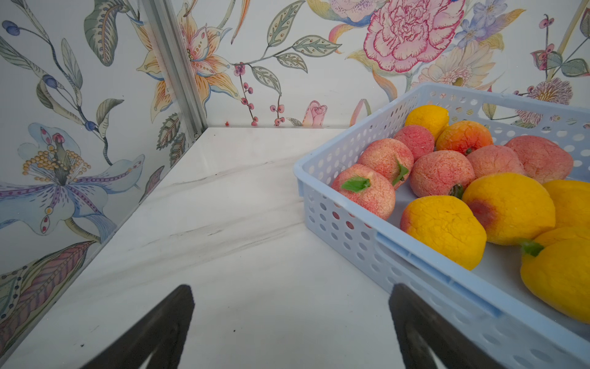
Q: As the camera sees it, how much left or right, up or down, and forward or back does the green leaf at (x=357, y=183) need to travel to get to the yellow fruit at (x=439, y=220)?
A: 0.058 m to the right, 0.028 m down, 0.030 m back
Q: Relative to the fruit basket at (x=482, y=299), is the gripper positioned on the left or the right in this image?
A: left
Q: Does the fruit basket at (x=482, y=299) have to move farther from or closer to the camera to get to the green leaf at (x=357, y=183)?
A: farther
